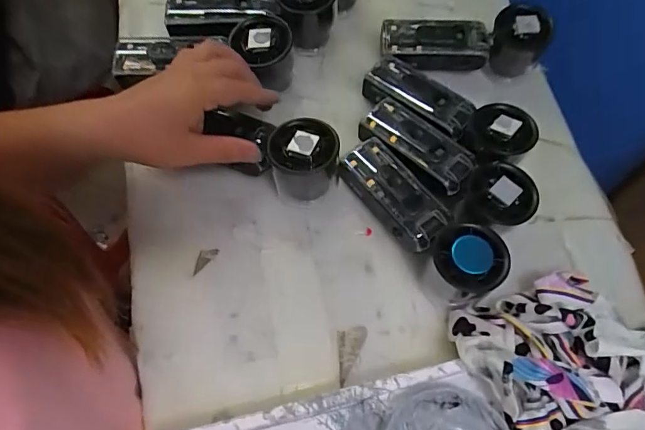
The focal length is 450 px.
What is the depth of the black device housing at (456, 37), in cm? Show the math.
Endpoints: (381, 28), (550, 43)
True span ≈ 17.6 cm
Apparent span = √((550 - 381)² + (43 - 28)²) = 170 px
Depth = focal length × true span / apparent span = 450 × 17.6 / 170 = 46.6 cm
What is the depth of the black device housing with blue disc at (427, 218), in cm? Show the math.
Endpoints: (346, 155), (501, 284)
True span ≈ 17.4 cm
Apparent span = √((501 - 346)² + (284 - 155)²) = 202 px
Depth = focal length × true span / apparent span = 450 × 17.4 / 202 = 38.8 cm
